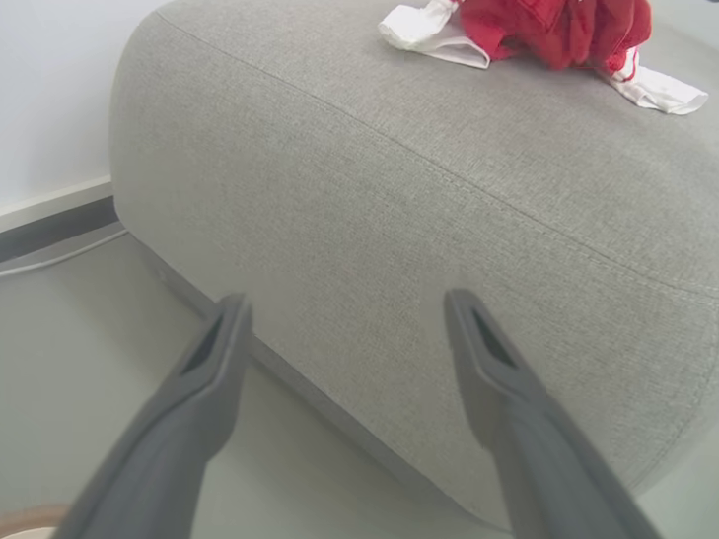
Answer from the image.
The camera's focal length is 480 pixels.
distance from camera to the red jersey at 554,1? 33.7 cm.
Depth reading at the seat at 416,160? 31.3 cm.
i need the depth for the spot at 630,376 27.2 cm.
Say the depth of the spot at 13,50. 49.1 cm.
